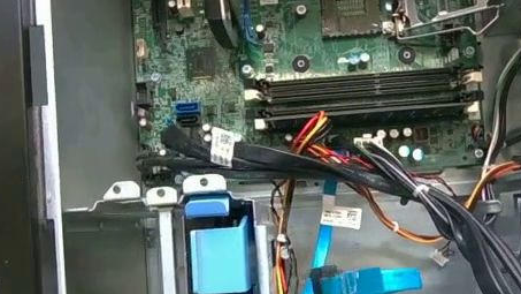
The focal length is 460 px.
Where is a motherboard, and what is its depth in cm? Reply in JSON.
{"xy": [268, 27], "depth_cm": 32.8}
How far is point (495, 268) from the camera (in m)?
0.219
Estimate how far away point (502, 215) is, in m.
0.286
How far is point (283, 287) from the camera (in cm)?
26.3
